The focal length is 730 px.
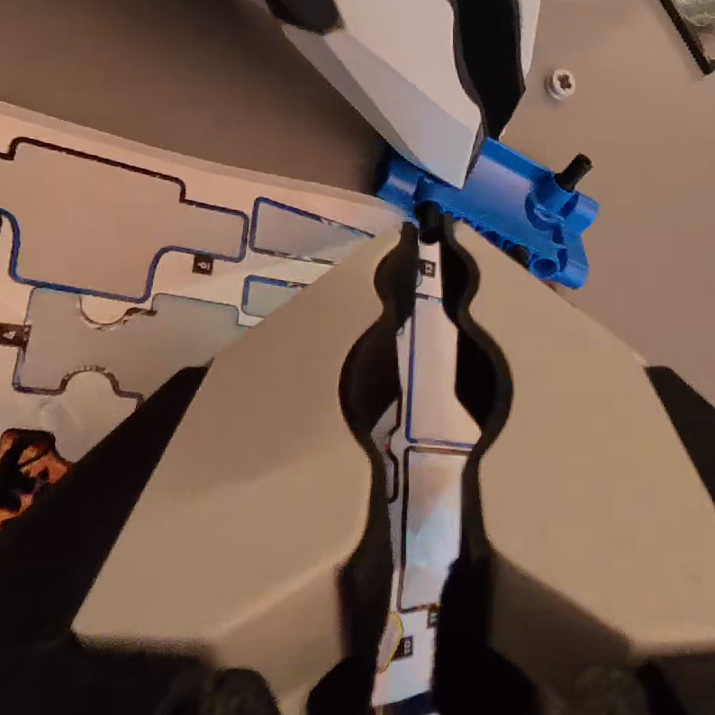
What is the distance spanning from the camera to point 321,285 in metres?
0.111

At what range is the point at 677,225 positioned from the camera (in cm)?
19.6

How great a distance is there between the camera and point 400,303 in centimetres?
12.5

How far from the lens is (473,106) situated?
139 mm

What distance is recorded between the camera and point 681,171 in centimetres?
19.9
